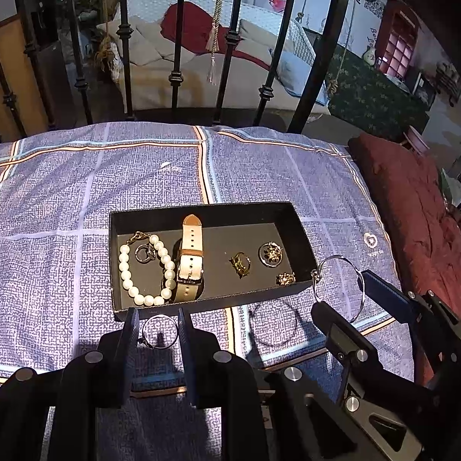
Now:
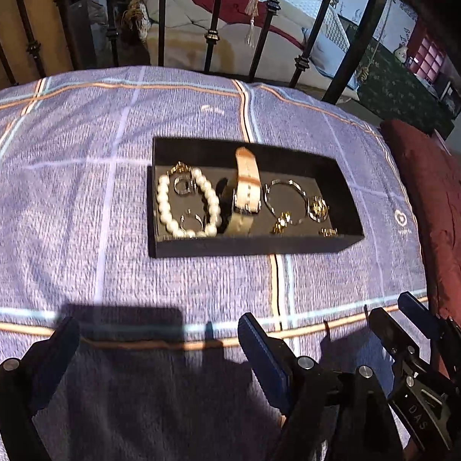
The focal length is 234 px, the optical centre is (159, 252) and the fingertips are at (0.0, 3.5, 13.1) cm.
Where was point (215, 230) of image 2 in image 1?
[169, 293]
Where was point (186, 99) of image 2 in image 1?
[146, 157]
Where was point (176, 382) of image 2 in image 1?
[142, 424]
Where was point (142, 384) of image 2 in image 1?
[116, 426]
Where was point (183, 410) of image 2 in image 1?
[151, 446]
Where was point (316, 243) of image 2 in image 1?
[267, 293]
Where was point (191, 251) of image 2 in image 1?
[148, 315]
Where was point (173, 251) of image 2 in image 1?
[135, 315]
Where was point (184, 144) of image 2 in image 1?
[141, 213]
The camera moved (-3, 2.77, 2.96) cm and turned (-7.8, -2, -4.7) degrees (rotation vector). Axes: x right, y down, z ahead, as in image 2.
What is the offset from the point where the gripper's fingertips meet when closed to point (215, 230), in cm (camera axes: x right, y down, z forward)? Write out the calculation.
Match in image 1: (169, 293)
Lens distortion: small
With the camera's turn undone = (169, 293) rotated by (7.8, 2, 4.7) degrees = (175, 262)
Disparity in x = 175 - 215 = -40 px
Pixels from centre = 175 - 159 = 16 px
Depth = (focal length · move right - pixels from centre · move ahead) / disparity = (234 · (-3) - 16 · 2.96) / (-40) = (-702 - 47.36) / (-40) = -749.36 / (-40) = 18.7 cm
Right of the camera = (x - centre x) · depth / focal length = (215 - 159) · 18.7 / 234 = 4.5 cm
Down from the camera = (y - centre y) · depth / focal length = (230 - 252) · 18.7 / 234 = -1.8 cm
From the fingertips = (right, down, depth) - fingertips = (4.5, -1.8, 18.7) - (0.0, 3.5, 13.1) = (4.5, -5.3, 5.6) cm
Between the fingers? no
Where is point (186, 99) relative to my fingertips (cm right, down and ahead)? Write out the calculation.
Match in image 1: (146, 157)
Lens distortion: too large to triangulate
Estimated depth ≈ 25.3 cm
Right of the camera ≈ 3.5 cm
Down from the camera ≈ -19.9 cm
From the fingertips = (right, down, depth) - fingertips = (3.5, -19.9, 25.3) - (0.0, 3.5, 13.1) = (3.5, -23.4, 12.2) cm
Between the fingers? no
